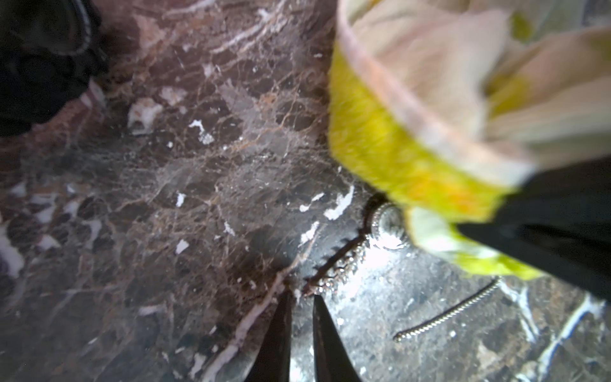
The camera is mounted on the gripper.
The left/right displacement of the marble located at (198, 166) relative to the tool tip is 48 mm to the left.
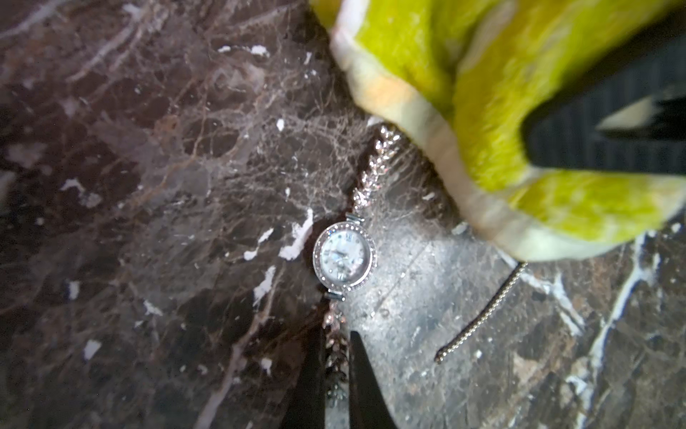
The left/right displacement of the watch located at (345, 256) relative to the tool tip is 3 mm to the right.
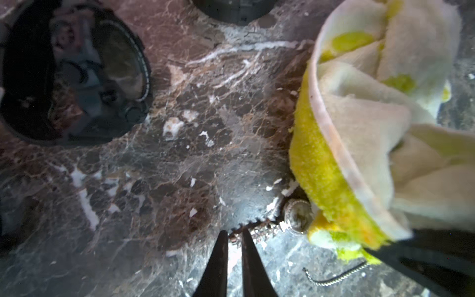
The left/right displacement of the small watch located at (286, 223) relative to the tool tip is 42 mm to the right.
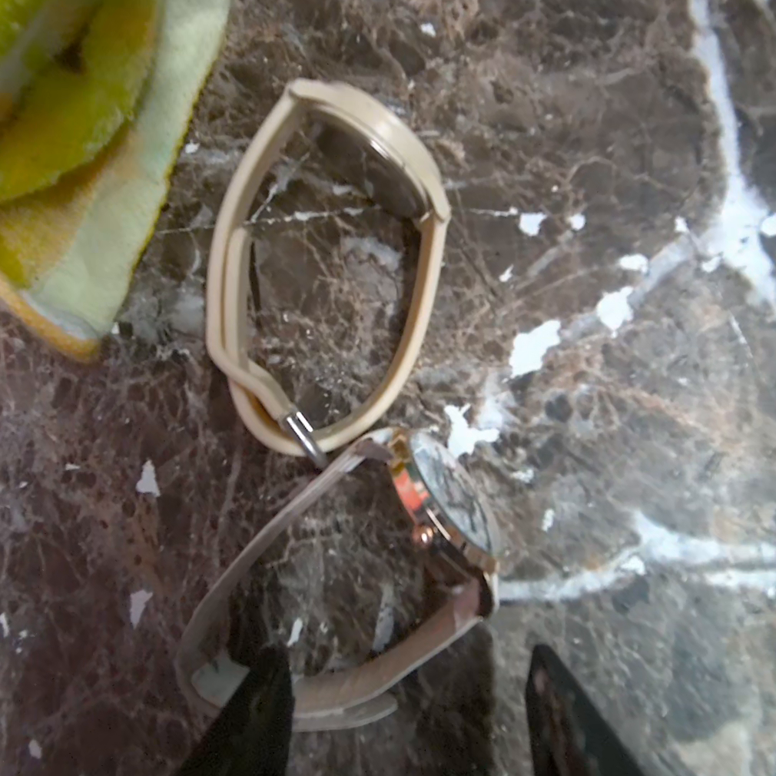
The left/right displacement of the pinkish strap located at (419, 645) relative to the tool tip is 3 mm to the right.
